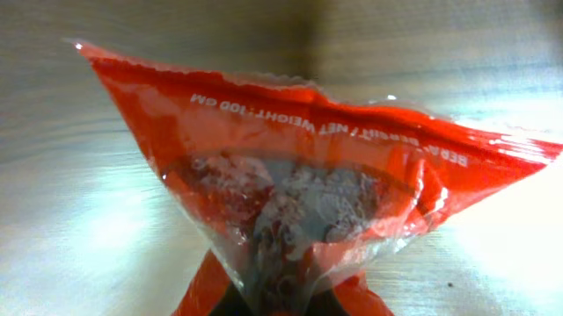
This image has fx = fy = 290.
- point [390, 25] depth (from camera): 5in
- point [76, 152] range from camera: 7in
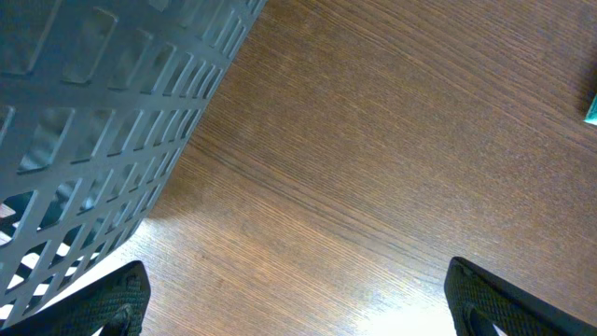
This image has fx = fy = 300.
- point [381, 161] depth (from camera): 11in
- point [126, 212] range from camera: 9in
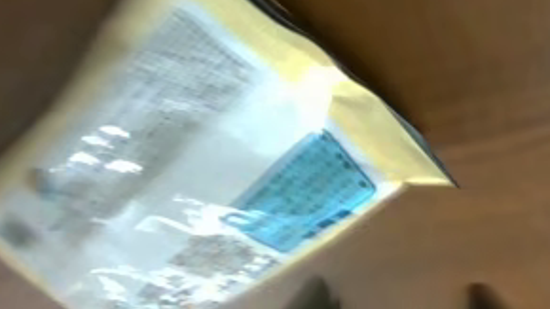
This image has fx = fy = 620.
- point [368, 281] depth (from camera): 12in
- point [74, 139] range from camera: 11in
